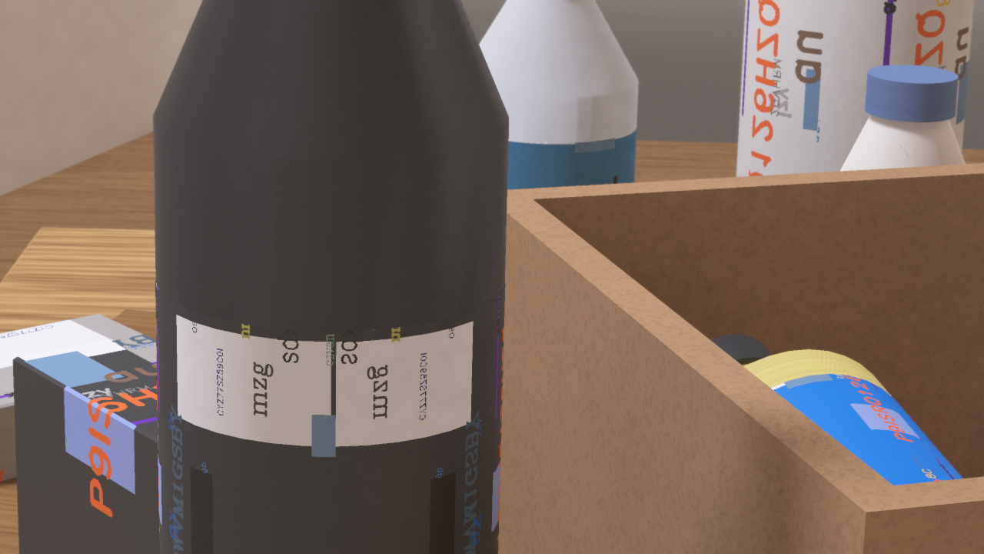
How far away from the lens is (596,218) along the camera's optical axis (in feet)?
2.391

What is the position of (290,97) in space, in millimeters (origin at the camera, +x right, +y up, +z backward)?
(-40, 36, -491)

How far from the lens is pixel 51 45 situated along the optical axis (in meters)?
4.860

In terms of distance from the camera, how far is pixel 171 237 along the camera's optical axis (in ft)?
1.681

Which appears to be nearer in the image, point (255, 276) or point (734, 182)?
point (255, 276)

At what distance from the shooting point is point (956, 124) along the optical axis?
951 millimetres

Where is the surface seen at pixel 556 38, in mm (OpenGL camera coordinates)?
(23, 85, -874)

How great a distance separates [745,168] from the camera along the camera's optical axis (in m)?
0.967

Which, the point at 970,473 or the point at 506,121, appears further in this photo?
the point at 970,473

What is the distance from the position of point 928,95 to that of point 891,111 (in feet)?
0.043

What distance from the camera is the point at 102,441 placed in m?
0.615

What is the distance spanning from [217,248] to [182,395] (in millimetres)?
36

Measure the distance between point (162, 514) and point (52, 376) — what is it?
108mm

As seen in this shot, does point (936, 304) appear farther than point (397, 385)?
Yes

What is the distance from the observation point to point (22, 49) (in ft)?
15.627

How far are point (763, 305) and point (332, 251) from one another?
11.20 inches

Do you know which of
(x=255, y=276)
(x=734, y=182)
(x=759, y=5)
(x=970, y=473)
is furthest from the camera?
(x=759, y=5)

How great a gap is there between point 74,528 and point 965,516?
0.808 ft

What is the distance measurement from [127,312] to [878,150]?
1.116ft

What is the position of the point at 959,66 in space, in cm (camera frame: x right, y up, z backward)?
(17.9, 8.1, -94.2)

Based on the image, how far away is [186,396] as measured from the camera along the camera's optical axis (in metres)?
0.517

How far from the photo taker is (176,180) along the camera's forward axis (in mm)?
506

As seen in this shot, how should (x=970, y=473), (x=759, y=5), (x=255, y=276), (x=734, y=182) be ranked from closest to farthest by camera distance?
(x=255, y=276)
(x=734, y=182)
(x=970, y=473)
(x=759, y=5)
